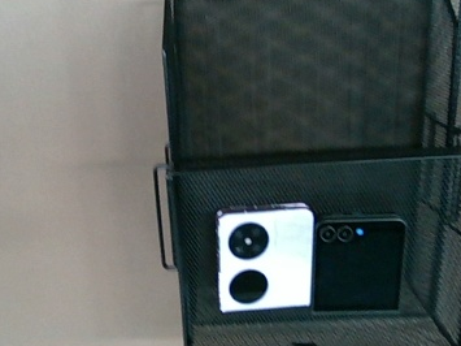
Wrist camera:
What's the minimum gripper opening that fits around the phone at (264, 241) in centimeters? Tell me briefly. roughly 7.4 cm
